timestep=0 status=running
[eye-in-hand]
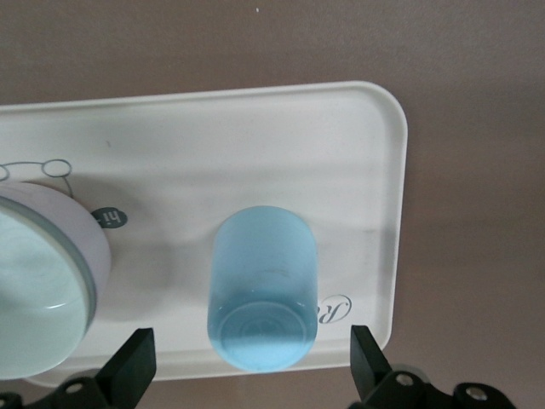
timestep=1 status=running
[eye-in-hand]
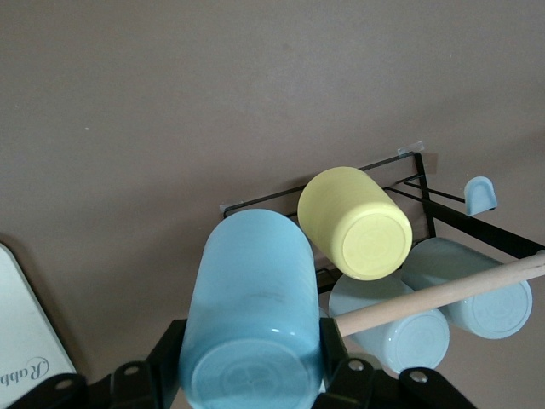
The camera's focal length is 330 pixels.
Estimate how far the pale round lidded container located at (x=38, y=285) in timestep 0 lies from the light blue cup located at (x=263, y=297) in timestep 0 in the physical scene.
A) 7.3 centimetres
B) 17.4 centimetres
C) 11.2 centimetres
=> B
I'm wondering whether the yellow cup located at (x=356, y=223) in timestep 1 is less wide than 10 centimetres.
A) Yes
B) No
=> A
